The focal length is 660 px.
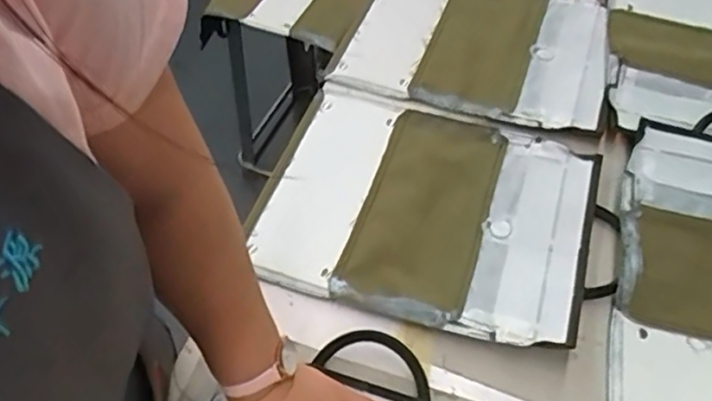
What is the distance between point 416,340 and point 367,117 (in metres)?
0.276

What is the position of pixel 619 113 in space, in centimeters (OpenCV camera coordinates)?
(28.9, -9.5, 72.2)

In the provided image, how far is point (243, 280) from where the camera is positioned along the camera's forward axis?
46.0 cm

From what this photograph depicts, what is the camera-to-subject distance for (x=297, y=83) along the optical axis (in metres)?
1.805

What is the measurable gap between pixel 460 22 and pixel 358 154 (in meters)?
0.289

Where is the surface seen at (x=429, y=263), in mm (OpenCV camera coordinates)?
(68, 58, 611)

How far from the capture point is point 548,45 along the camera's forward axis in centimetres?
82.4

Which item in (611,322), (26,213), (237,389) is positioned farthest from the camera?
(611,322)

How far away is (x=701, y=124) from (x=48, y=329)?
26.39 inches

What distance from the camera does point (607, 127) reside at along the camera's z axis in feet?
2.335

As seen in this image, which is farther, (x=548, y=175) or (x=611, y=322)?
(x=548, y=175)

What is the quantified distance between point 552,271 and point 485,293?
6.6 centimetres

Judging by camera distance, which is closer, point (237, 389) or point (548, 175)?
point (237, 389)

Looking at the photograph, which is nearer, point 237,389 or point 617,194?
point 237,389

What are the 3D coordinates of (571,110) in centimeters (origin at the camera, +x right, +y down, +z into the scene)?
(24.4, -10.2, 74.6)

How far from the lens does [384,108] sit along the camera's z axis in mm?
749

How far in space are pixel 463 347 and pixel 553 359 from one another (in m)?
0.077

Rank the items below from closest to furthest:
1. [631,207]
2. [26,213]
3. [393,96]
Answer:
[26,213], [631,207], [393,96]

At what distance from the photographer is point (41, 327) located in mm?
232

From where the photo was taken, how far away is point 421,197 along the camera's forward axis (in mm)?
667

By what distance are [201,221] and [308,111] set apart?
0.368 metres

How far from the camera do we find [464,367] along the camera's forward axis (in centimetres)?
56.6

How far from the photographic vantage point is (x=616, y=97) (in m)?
0.726
